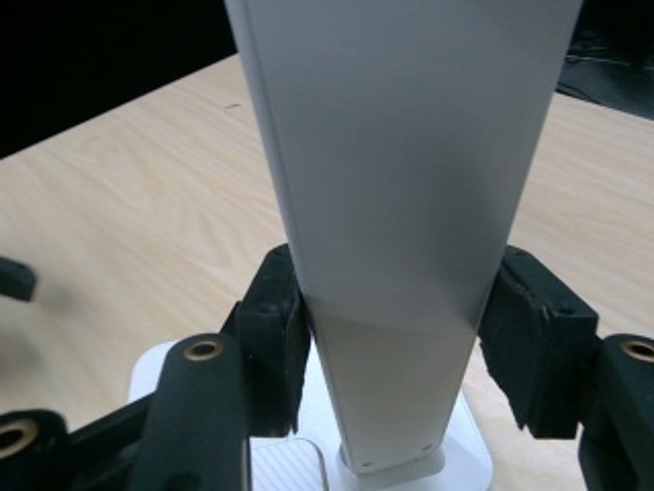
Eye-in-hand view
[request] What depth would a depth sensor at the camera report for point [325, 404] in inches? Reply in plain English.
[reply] That's 8.8 inches.
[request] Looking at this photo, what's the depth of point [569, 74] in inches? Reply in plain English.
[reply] Depth: 65.5 inches.
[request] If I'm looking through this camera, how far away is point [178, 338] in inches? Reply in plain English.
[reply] Maybe 11.0 inches.
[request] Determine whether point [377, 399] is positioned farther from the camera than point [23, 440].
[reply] yes
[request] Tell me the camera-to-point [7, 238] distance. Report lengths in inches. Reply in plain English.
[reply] Estimated at 14.5 inches.
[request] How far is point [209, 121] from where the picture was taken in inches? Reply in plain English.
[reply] It's roughly 18.3 inches from the lens.
